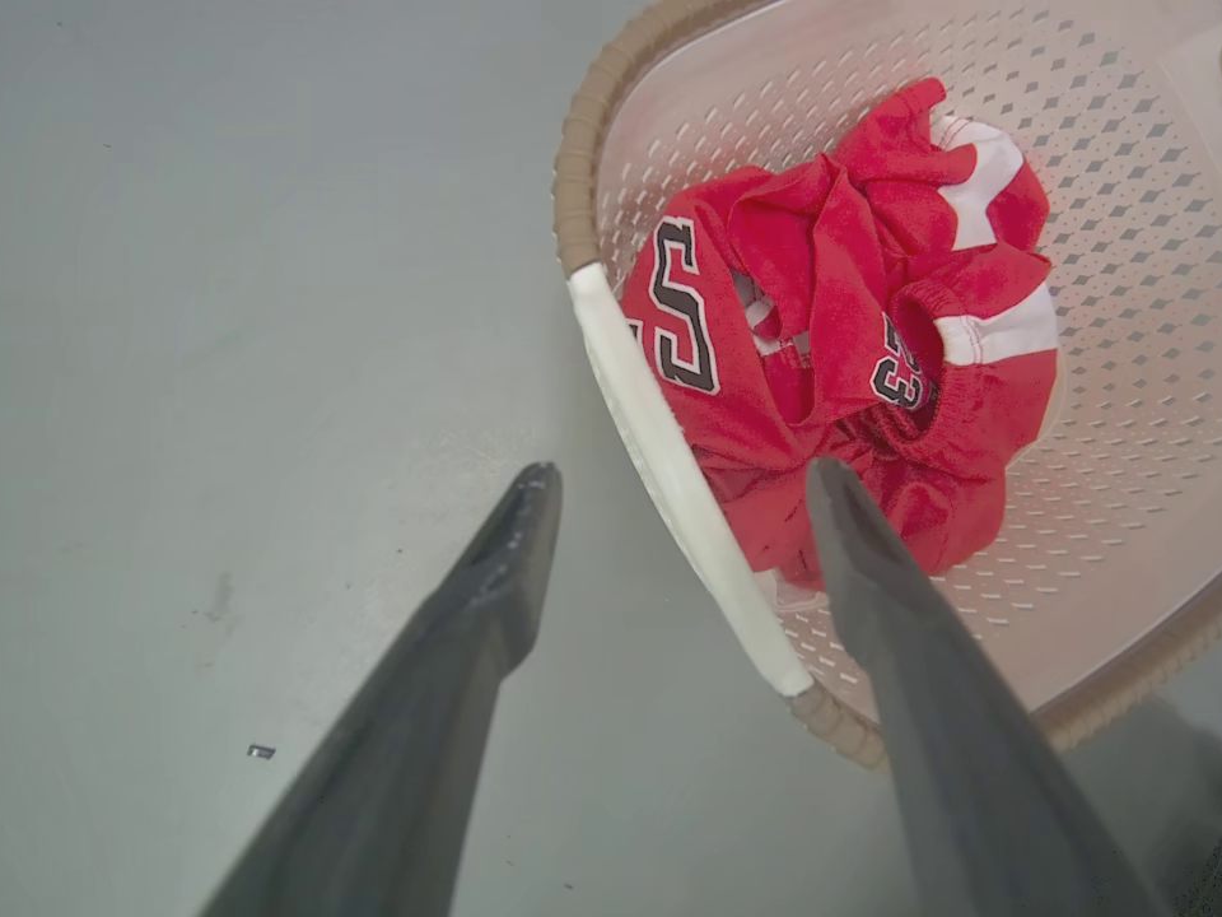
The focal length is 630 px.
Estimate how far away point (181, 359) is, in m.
0.288
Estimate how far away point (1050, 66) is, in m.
0.288
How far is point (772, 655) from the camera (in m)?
0.141
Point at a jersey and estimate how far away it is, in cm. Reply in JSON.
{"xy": [830, 333], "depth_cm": 27.4}
